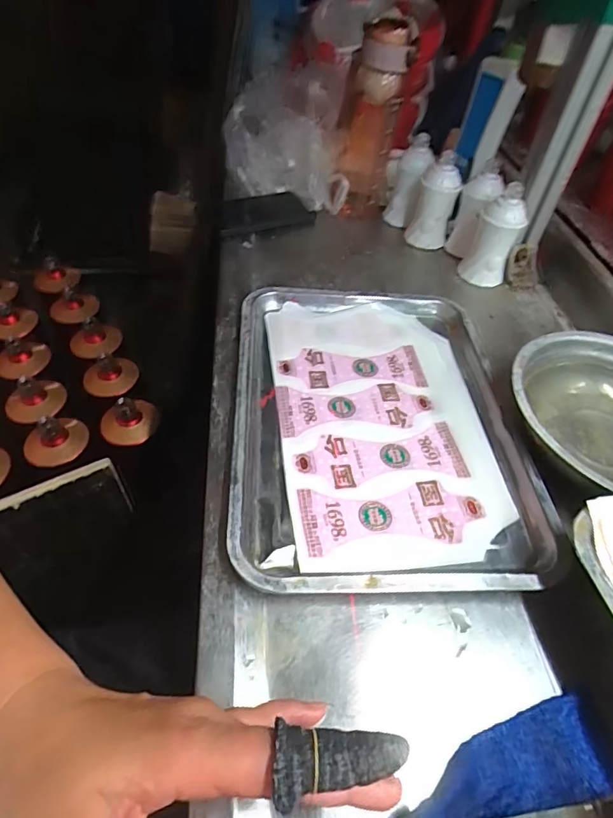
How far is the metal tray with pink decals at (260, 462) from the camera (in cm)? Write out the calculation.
Opposite edges: (226, 533), (566, 533)
Real size ≈ 31.5 cm
Apparent size = 566 - 226 = 340 px
Focal length ≈ 470 px
Distance = focal length * real size / apparent size = 470 * 31.5 / 340 = 43.5 cm
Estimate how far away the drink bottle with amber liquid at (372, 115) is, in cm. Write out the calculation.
Opposite edges: (393, 13), (347, 215)
Real size ≈ 28.3 cm
Apparent size = sqrt((393 - 347)^2 + (215 - 13)^2) = 207 px
Distance = focal length * real size / apparent size = 470 * 28.3 / 207 = 64.3 cm
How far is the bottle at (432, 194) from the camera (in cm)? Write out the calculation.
Opposite edges: (451, 150), (420, 249)
Real size ≈ 14.3 cm
Apparent size = sqrt((451 - 420)^2 + (249 - 150)^2) = 104 px
Distance = focal length * real size / apparent size = 470 * 14.3 / 104 = 64.6 cm
